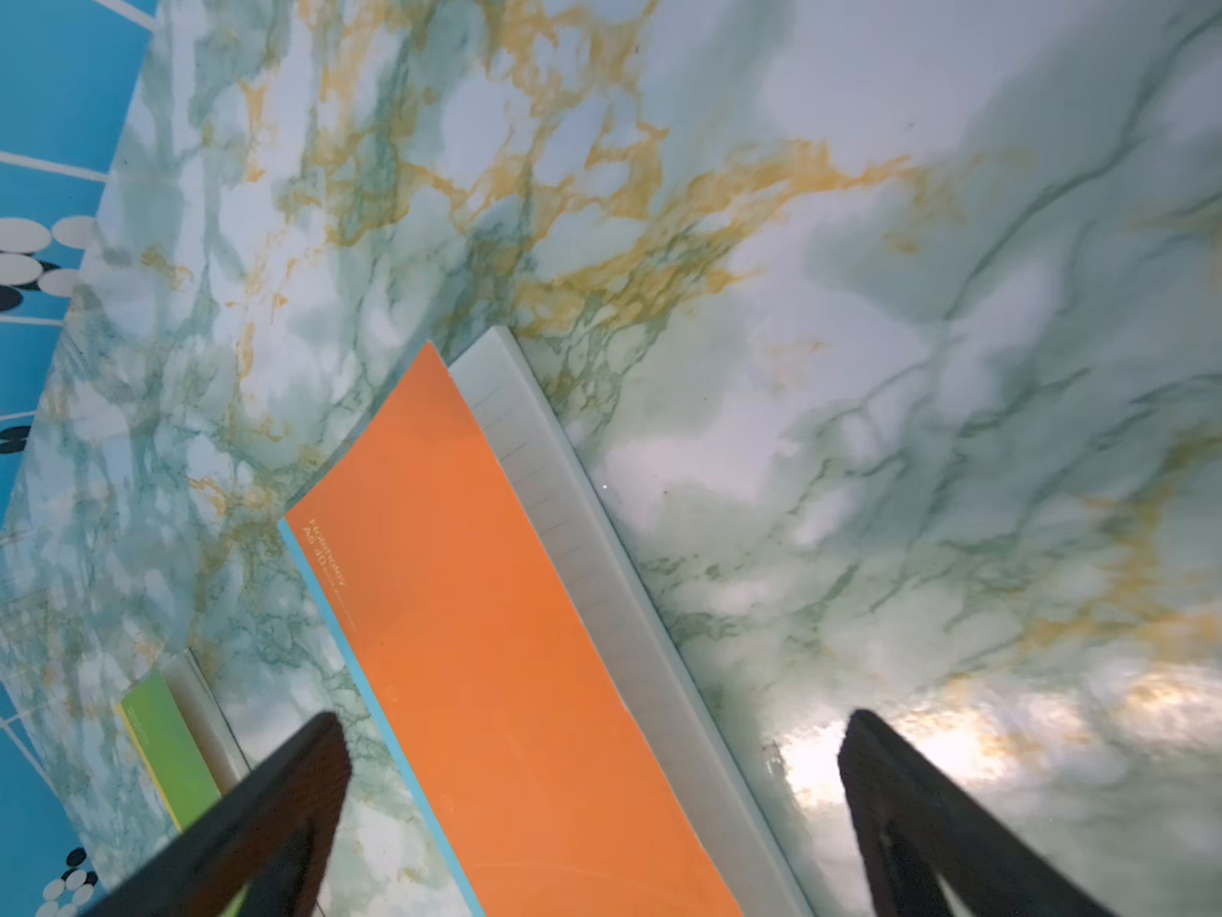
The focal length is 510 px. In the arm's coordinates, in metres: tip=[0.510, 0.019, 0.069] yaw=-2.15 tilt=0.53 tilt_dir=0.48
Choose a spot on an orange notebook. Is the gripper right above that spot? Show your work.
Orange notebook: pixel (559, 826)
Spot straight below the gripper: (667, 604)
Gap right in the image ≈ -0.033 m
Gap up in the image ≈ -0.083 m
Image right, in the arm's axes = (cos(yaw), sin(yaw)) = (cos(-2.15), sin(-2.15)) = (-0.547, -0.837)
Image up, in the arm's axes = (-sin(yaw), cos(yaw)) = (0.837, -0.547)
Move = gap right × image right + gap up × image up = -0.033 × (-0.547, -0.837) + (-0.083) × (0.837, -0.547) = (-0.051, 0.073) m
Target = tip + move = (0.510, 0.019) + (-0.051, 0.073) = (0.459, 0.092) m
Length of the move = √((-0.051)² + 0.073²) = 0.089 m
Lined up (within 0.02 m)? 0.089 ≥ 0.02, so no
